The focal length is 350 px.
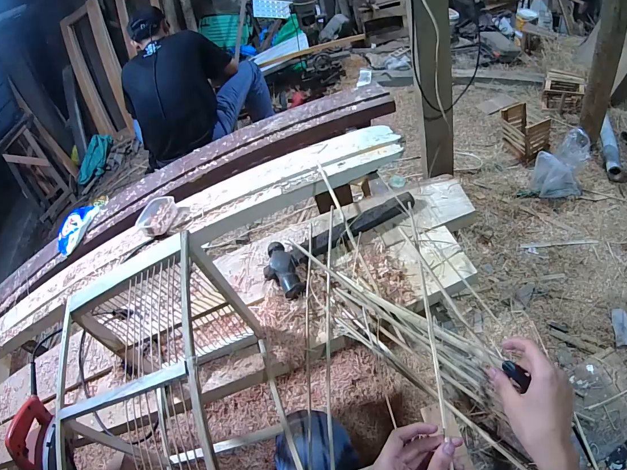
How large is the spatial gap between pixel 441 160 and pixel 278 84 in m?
1.631

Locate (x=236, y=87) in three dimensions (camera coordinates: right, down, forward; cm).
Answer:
(-40.7, -71.0, 157.4)

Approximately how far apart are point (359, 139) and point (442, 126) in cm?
50.6

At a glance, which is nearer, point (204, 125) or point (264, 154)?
point (264, 154)

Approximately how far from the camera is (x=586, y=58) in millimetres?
1670

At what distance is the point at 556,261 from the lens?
98.9cm

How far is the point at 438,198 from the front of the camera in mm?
606

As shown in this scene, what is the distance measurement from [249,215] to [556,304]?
0.937m

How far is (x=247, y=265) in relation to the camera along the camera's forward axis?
61.6cm

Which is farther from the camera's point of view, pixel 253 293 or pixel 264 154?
pixel 264 154

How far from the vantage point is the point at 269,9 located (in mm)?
2561

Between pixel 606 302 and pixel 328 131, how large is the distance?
3.402ft

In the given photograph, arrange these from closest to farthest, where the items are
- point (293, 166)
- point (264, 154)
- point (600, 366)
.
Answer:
point (600, 366)
point (293, 166)
point (264, 154)

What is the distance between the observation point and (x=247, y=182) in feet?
2.547

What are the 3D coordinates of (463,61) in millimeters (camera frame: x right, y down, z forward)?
(936, -1205, 2001)

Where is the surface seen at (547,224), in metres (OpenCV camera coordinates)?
(0.871, -0.053, 1.104)

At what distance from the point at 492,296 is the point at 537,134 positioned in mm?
862

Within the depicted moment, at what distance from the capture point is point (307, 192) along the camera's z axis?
72.8 cm

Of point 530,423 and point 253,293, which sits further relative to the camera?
point 253,293

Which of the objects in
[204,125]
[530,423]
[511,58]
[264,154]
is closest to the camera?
[530,423]

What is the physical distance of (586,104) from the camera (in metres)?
1.130

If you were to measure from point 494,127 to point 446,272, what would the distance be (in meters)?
1.419

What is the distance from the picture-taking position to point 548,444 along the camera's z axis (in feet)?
0.757
